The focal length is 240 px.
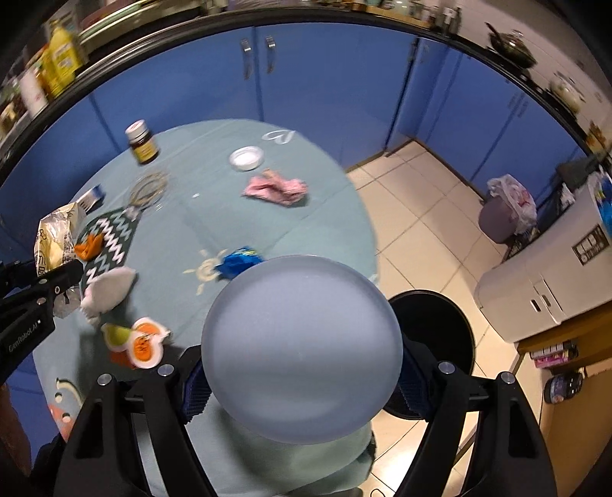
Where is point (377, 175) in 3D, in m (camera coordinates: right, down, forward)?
(0.371, -0.436, 1.131)

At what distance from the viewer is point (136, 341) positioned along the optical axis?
0.486 feet

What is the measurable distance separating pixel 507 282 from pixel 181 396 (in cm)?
102.2

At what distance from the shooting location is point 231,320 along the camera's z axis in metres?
0.07

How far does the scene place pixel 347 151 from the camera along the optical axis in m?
0.96

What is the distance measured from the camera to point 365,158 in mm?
1123

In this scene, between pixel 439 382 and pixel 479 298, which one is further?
pixel 479 298

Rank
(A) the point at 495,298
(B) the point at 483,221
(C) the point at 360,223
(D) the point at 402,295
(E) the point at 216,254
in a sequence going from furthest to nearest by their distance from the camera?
(B) the point at 483,221 → (A) the point at 495,298 → (D) the point at 402,295 → (C) the point at 360,223 → (E) the point at 216,254

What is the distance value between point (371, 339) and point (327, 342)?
1.6 cm

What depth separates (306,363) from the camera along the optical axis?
7.2cm

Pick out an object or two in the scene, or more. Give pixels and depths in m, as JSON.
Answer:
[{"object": "fruit-print wrapper", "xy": [138, 340], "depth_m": 0.149}, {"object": "blue paper bowl", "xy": [302, 348], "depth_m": 0.074}, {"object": "black round bin", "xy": [440, 336], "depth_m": 0.419}, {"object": "white tissue", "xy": [109, 286], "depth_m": 0.181}]

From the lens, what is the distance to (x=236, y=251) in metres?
0.23

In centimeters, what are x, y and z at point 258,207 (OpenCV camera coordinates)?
(-5.3, -5.8, 25.6)

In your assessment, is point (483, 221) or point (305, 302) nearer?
point (305, 302)

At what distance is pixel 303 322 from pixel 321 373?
0.060ft

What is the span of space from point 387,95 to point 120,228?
105.8cm

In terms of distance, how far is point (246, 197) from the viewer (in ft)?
0.86

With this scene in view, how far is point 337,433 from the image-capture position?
0.07 meters
